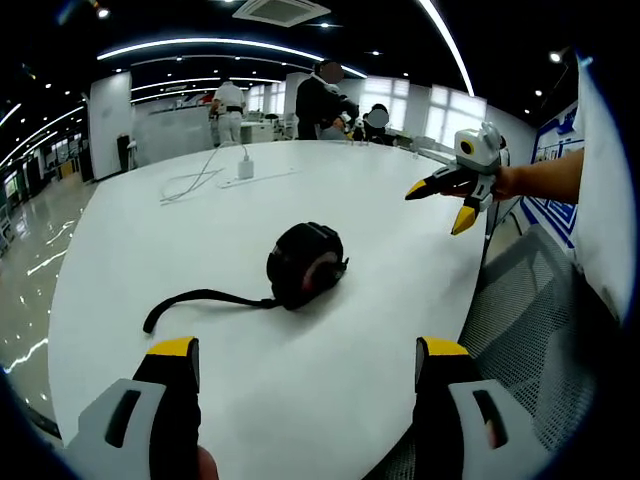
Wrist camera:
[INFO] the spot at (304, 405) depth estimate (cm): 14.6
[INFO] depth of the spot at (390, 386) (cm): 16.4
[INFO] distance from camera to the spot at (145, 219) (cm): 35.4
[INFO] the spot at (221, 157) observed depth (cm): 80.0
